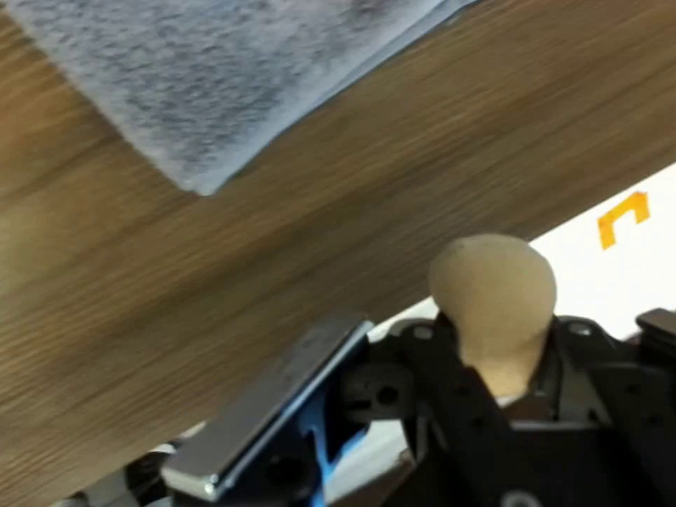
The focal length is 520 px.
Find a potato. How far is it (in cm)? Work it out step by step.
Pixel: (491, 281)
Endpoints: (458, 333), (556, 286)
Apparent span = √((556 − 458)² + (333 − 286)²) = 109 px
True span ≈ 3.2 cm
Distance from the camera = focal length × true span / apparent span = 520 × 3.2 / 109 = 15.3 cm
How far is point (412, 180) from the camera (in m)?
0.237
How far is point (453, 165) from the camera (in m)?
0.240
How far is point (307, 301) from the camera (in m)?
0.252
